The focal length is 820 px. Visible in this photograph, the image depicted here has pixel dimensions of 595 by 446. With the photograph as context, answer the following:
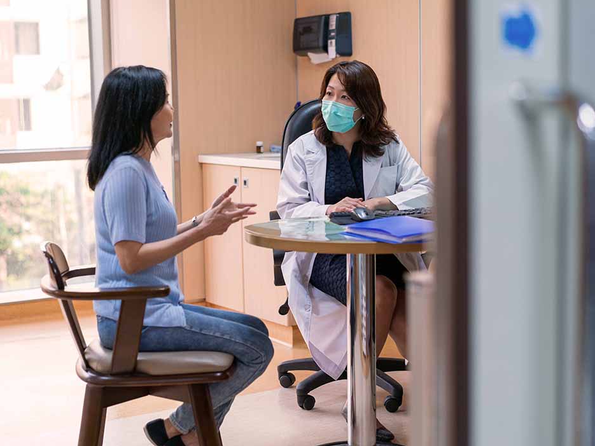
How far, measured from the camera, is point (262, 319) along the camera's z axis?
4.00 metres

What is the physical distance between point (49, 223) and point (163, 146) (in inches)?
31.7

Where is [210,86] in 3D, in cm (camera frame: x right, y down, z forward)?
(-46, -73, 440)

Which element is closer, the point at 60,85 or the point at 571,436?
the point at 571,436

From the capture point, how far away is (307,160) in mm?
2834

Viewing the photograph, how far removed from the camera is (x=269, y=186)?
3879 mm

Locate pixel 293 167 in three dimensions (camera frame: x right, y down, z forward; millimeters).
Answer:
(-13, -193, 2848)

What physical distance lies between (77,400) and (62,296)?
1.42 meters

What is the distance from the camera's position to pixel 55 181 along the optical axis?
4607mm

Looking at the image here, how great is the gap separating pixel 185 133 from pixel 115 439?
6.60 feet

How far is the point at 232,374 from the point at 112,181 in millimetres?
563

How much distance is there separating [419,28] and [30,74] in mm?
2162

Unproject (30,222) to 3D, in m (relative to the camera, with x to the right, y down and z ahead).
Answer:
(-1.47, 0.00, 4.53)

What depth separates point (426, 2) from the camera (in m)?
3.69

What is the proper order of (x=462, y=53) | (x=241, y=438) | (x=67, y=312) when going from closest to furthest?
(x=462, y=53) → (x=67, y=312) → (x=241, y=438)

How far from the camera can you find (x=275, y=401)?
3090 millimetres

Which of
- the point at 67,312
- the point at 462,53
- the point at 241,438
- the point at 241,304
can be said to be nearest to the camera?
the point at 462,53

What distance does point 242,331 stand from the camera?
2135 mm

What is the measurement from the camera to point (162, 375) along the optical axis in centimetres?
198

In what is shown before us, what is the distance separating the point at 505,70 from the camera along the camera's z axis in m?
0.51

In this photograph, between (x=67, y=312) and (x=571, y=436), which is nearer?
(x=571, y=436)

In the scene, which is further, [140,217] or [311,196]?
[311,196]

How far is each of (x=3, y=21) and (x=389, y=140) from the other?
255 centimetres
